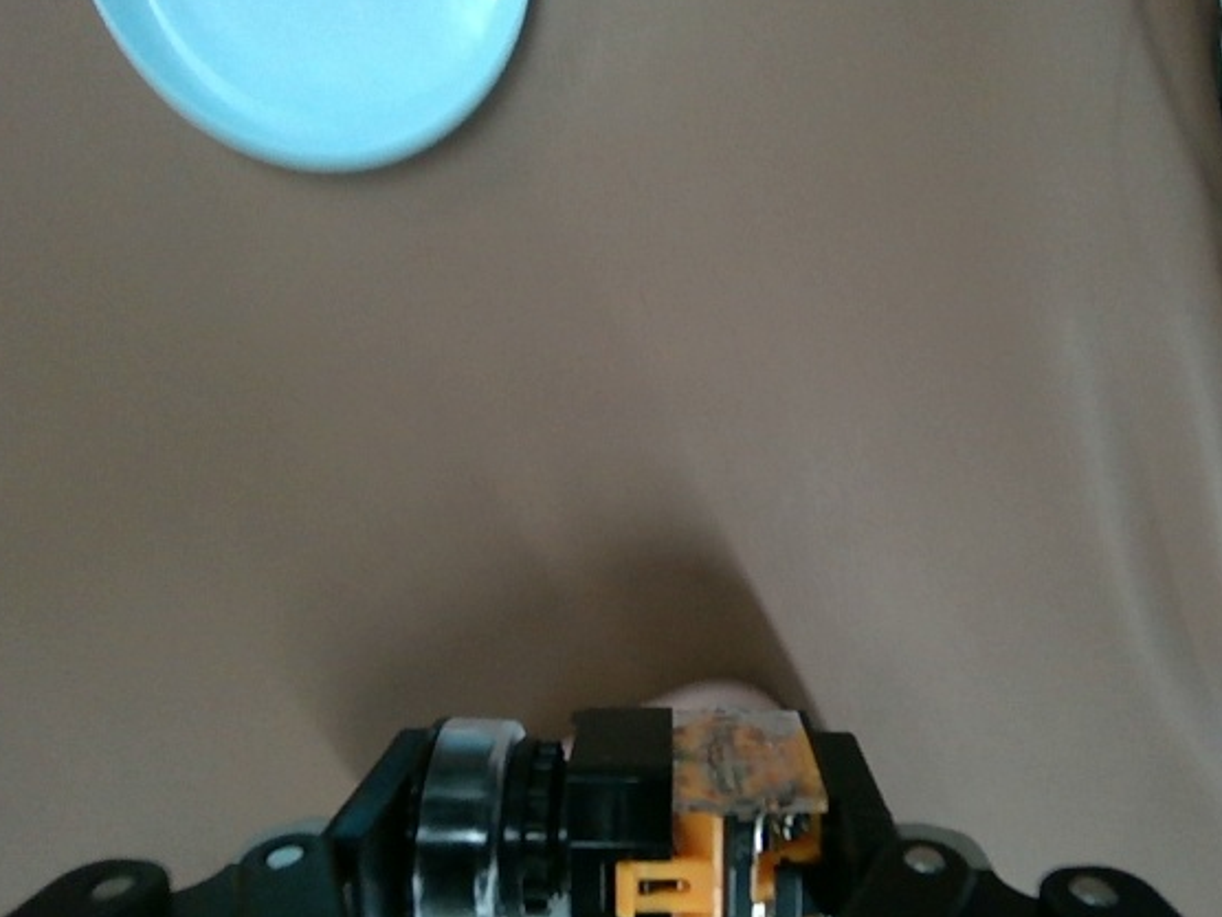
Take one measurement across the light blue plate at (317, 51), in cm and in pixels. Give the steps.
Actual span ~ 16.2 cm
Opposite edges: (126, 53), (510, 53)
Apparent span = 510 - 126 = 384 px
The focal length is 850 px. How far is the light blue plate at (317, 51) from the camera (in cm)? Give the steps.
Distance from the camera = focal length * actual span / apparent span = 850 * 16.2 / 384 = 35.9 cm
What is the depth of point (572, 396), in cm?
43.1
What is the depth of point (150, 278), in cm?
39.9
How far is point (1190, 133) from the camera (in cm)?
41.3
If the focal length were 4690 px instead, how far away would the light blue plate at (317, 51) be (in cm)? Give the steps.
Distance from the camera = focal length * actual span / apparent span = 4690 * 16.2 / 384 = 197.9 cm
